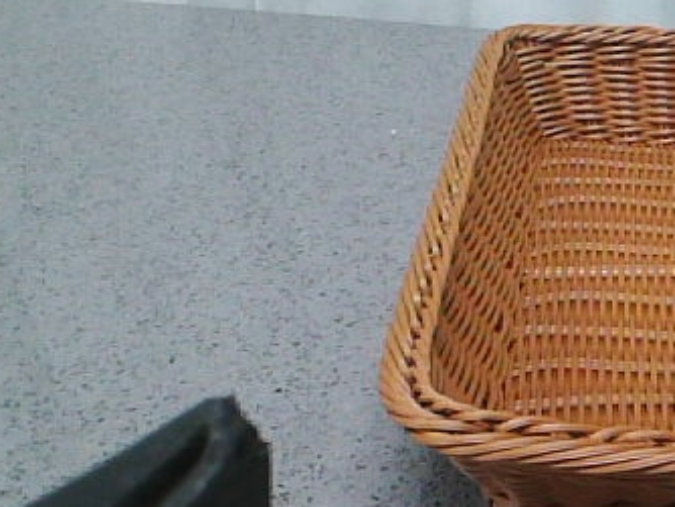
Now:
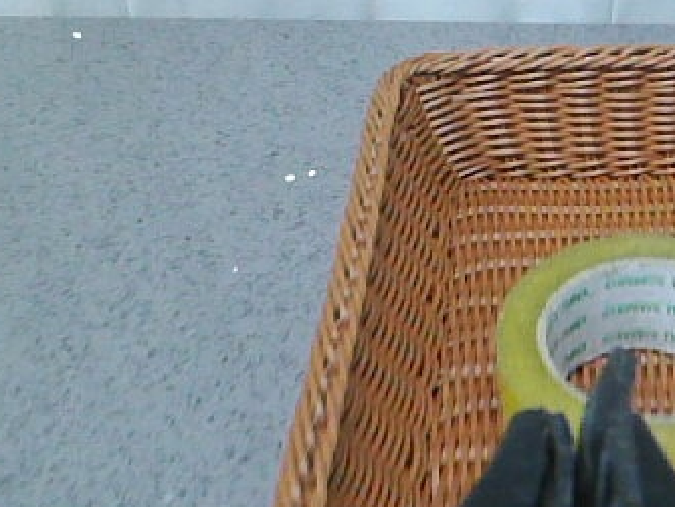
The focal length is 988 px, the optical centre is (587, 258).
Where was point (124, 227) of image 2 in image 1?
[248, 156]
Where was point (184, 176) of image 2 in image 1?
[301, 125]
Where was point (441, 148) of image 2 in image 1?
[532, 106]
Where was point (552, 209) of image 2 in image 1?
[628, 164]
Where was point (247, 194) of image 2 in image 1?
[355, 141]
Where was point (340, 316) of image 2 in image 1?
[452, 190]
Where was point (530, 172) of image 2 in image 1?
[609, 136]
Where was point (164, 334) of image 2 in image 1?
[282, 232]
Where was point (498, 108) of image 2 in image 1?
[585, 76]
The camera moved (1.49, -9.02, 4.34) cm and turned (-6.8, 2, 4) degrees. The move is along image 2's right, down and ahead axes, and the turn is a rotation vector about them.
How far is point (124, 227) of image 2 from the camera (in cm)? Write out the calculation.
In image 1: (248, 156)
Lens distortion: small
Without the rotation = (248, 156) rotated by (6.8, -2, -4) degrees = (192, 60)
Parallax in y = 60 - 227 = -167 px
Pixels from centre = 60 - 258 = -198 px
Depth = (focal length * move down - pixels from centre * move ahead) / parallax = (988 * (-9.02) - (-198) * 4.34) / (-167) = (-8911.76 - (-859.32)) / (-167) = -8052.44 / (-167) = 48.2 cm
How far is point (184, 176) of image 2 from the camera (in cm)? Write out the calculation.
In image 1: (301, 125)
Lens distortion: small
Without the rotation = (301, 125) rotated by (6.8, -2, -4) degrees = (243, 23)
Parallax in y = 23 - 176 = -153 px
Pixels from centre = 23 - 258 = -235 px
Depth = (focal length * move down - pixels from centre * move ahead) / parallax = (988 * (-9.02) - (-235) * 4.34) / (-153) = (-8911.76 - (-1019.9)) / (-153) = -7891.86 / (-153) = 51.6 cm
